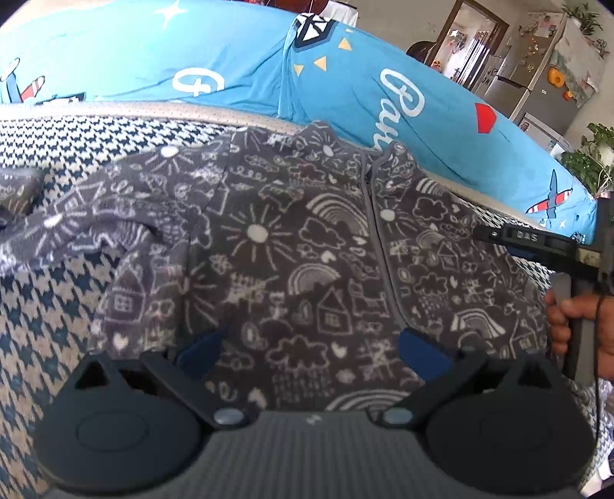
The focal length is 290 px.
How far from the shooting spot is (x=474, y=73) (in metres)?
2.62

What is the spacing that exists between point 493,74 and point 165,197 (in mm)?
3196

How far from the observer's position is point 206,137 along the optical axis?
0.30 m

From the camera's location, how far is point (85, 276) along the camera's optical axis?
0.16 metres

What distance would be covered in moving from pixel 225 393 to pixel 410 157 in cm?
32.5

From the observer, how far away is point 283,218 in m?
0.23

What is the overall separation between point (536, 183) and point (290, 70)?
56.4 cm

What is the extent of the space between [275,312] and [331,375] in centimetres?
5.4

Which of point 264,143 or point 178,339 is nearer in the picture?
point 178,339

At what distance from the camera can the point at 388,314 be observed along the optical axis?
0.705 ft

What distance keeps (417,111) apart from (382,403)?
0.41 meters

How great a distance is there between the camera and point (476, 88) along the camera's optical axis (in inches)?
92.00

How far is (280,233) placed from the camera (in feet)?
0.74

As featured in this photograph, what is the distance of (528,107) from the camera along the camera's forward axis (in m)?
1.53

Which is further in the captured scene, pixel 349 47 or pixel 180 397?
pixel 349 47

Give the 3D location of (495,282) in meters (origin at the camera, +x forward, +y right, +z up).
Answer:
(0.272, 0.202, -0.021)

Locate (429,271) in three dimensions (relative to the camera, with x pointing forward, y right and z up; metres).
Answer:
(0.261, 0.112, -0.008)

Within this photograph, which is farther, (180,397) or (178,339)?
(178,339)

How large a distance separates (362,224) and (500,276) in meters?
0.20

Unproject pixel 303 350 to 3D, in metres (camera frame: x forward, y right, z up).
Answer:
(0.175, -0.006, -0.054)

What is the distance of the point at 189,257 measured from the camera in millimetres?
174

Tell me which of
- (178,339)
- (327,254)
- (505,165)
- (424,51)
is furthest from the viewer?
(424,51)

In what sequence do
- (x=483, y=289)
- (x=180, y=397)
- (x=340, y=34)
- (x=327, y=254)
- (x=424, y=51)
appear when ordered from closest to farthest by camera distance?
(x=180, y=397), (x=327, y=254), (x=483, y=289), (x=340, y=34), (x=424, y=51)
